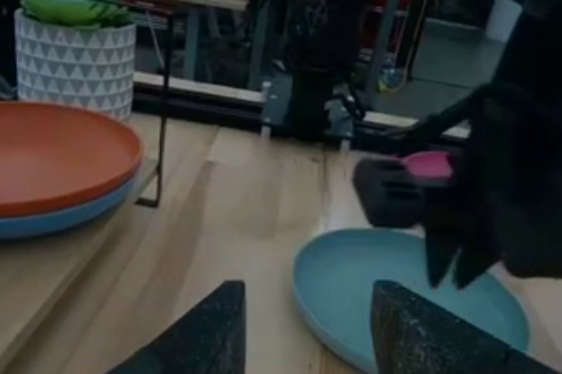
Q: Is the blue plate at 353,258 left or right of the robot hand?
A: right
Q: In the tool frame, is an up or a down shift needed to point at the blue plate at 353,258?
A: down
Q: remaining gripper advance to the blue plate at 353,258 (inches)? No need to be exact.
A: around 13 in
